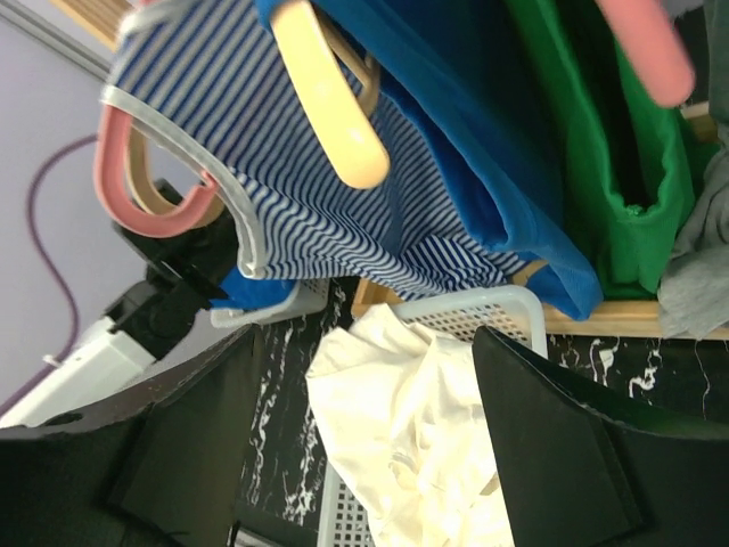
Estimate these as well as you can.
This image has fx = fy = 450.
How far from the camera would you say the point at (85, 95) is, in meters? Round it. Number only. 0.80
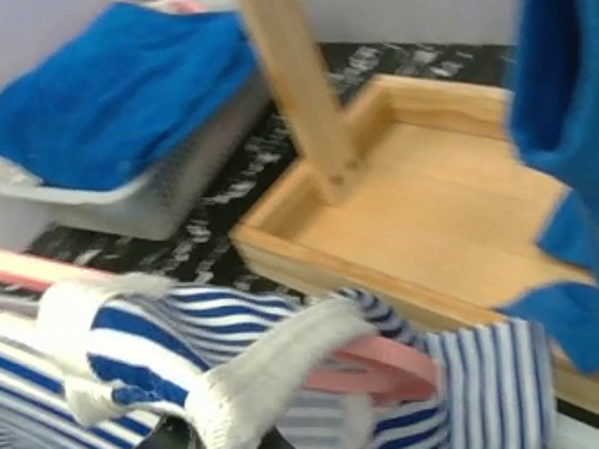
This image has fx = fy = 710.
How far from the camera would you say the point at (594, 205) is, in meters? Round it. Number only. 0.29
